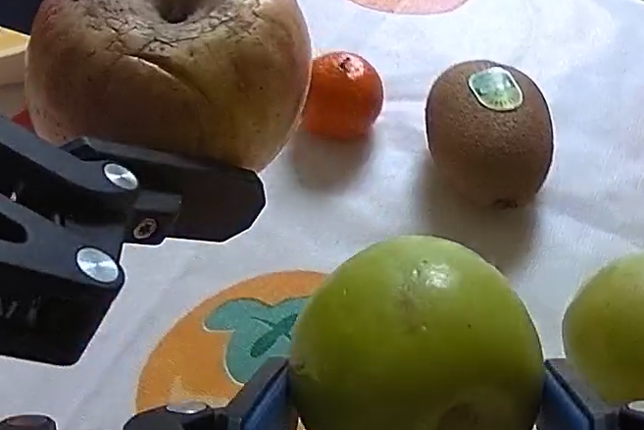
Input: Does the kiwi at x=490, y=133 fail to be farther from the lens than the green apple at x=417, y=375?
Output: No.
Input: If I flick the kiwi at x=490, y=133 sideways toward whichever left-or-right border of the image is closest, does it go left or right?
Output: Right.
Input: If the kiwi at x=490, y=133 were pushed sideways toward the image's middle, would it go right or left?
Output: Left.
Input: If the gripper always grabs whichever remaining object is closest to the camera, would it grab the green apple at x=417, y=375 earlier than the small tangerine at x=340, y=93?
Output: Yes.
